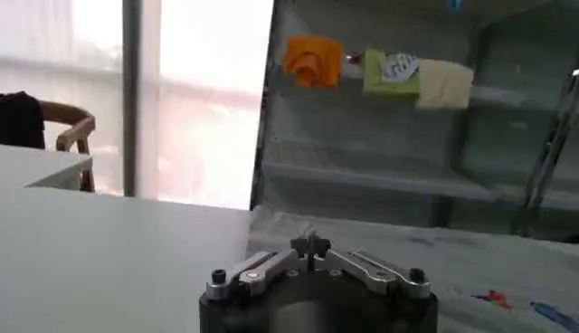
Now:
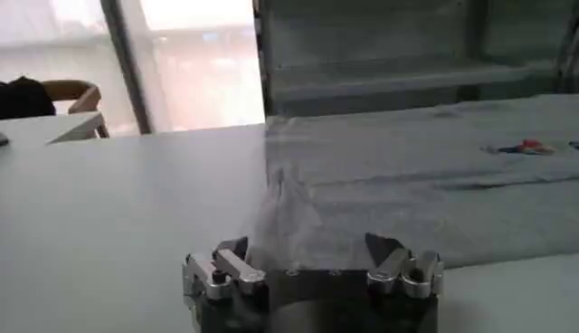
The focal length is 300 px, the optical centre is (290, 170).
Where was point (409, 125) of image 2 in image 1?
[387, 244]
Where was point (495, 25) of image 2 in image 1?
[473, 146]
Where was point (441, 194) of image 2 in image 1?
out of view
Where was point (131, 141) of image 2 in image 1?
[117, 202]
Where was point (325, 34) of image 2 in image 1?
[323, 119]
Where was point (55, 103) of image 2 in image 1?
[46, 123]
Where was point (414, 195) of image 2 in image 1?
out of view
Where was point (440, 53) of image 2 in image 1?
[423, 158]
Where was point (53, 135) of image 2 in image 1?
[36, 175]
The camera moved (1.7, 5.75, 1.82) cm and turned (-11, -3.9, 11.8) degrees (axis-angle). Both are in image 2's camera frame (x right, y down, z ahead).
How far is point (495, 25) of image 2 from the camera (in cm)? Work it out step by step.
Same point in image 1: (473, 146)
Lens distortion: small
Without the rotation = (473, 146) rotated by (11, 3.9, -11.8) degrees = (496, 41)
Parallax in y = 41 - 25 = 16 px
Pixels from centre = 41 - 170 = -129 px
Depth = (focal length * move down - pixels from centre * move ahead) / parallax = (300 * 5.75 - (-129) * 1.82) / 16 = (1725 - (-234.78)) / 16 = 1959.78 / 16 = 122.5 cm
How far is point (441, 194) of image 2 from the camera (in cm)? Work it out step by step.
Same point in image 1: out of view, so can't triangulate
Depth by eye ≈ 27.4 cm
